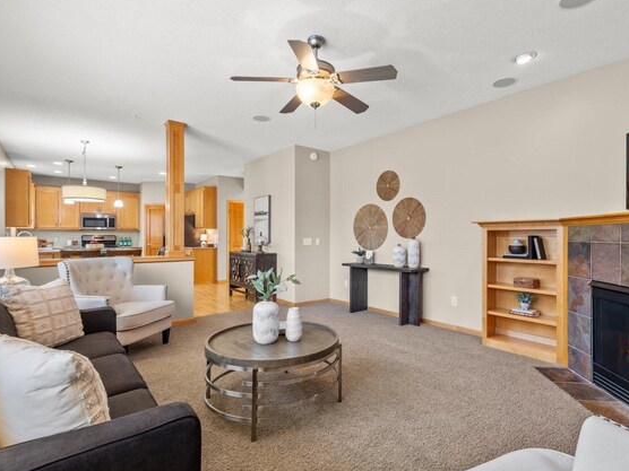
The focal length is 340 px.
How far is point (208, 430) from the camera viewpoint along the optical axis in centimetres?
209

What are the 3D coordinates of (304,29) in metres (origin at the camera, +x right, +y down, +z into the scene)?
(-0.07, -1.51, 2.51)

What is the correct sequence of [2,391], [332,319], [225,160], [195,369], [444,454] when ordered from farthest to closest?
[225,160] > [332,319] > [195,369] > [444,454] > [2,391]

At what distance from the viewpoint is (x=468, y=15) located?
230 cm

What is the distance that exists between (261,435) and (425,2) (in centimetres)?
289

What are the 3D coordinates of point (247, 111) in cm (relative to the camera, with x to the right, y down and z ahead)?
(-80, -149, 415)

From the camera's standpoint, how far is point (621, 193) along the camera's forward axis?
2.80 m

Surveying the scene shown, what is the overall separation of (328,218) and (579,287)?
154 inches

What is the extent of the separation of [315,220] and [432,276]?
2270 mm

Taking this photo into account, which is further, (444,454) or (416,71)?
(416,71)

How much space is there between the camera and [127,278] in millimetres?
3815

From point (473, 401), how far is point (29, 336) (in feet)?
9.26

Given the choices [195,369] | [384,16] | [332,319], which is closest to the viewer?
[384,16]

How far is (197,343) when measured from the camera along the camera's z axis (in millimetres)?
3734

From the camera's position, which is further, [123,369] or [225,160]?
[225,160]

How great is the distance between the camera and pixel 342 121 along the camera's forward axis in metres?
4.47

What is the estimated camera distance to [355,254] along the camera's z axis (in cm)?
552

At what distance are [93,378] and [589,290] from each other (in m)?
3.34

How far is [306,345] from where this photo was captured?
231 centimetres

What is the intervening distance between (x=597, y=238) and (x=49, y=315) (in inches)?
155

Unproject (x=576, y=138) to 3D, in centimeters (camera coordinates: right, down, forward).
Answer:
(248, -92, 310)

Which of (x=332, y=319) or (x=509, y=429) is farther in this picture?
(x=332, y=319)

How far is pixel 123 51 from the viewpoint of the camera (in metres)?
2.88
